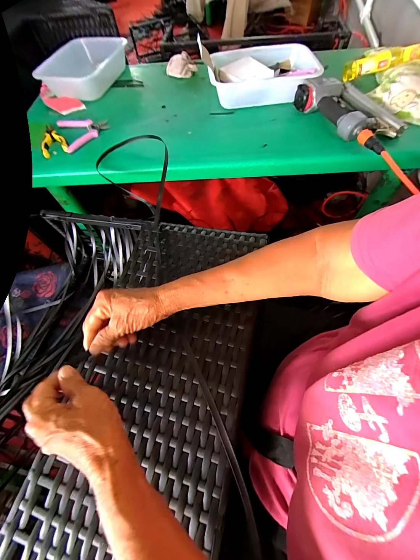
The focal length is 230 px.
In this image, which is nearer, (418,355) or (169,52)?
(418,355)

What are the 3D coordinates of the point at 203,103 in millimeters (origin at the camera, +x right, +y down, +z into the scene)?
(-19, -516, 670)

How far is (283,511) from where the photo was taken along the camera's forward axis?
0.875 feet

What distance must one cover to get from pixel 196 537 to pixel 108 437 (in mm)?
153

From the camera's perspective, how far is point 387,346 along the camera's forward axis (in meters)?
0.199

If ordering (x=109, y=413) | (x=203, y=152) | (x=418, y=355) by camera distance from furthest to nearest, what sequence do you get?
1. (x=203, y=152)
2. (x=109, y=413)
3. (x=418, y=355)

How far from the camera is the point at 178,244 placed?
41.9 centimetres

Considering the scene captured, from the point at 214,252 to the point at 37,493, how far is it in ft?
1.285

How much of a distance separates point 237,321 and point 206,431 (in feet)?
0.477

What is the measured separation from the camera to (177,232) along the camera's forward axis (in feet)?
1.417

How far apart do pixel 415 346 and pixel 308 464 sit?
143 millimetres

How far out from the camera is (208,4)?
1.610m

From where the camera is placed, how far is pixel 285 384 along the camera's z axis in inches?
12.86

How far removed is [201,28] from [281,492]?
2802 millimetres

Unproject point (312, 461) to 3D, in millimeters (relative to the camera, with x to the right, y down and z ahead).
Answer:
(91, 162, 204)

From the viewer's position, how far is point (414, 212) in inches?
7.18

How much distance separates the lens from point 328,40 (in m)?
0.829

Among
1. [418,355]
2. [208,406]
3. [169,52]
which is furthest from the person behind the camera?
[169,52]

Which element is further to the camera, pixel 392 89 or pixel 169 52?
pixel 169 52

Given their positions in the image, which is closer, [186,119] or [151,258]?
[151,258]

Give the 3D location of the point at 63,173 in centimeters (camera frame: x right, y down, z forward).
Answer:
(-36.3, -26.5, 56.9)

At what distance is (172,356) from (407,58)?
3.327 feet

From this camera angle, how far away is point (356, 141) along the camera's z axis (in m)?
0.529
